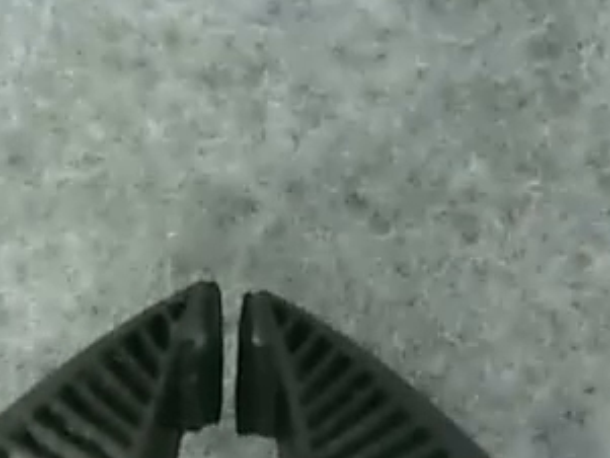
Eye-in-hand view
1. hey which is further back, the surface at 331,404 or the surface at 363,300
The surface at 363,300.
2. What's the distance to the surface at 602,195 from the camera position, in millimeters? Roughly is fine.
Approximately 142 mm.
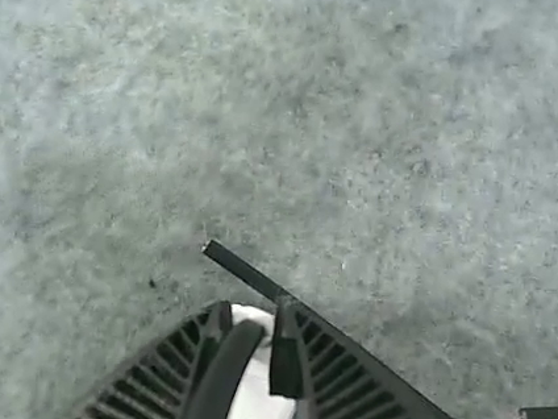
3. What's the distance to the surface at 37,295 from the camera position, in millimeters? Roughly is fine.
Approximately 203 mm.
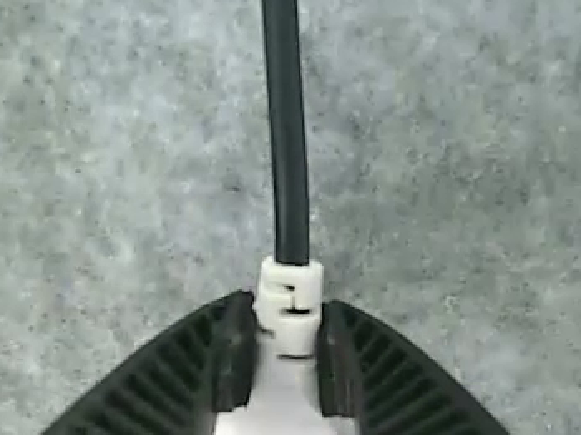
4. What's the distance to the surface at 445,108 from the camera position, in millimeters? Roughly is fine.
Approximately 144 mm.
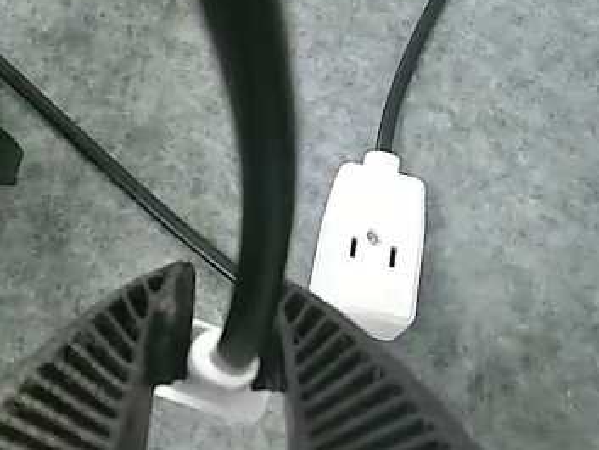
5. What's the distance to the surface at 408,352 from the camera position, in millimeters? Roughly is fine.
Approximately 244 mm.
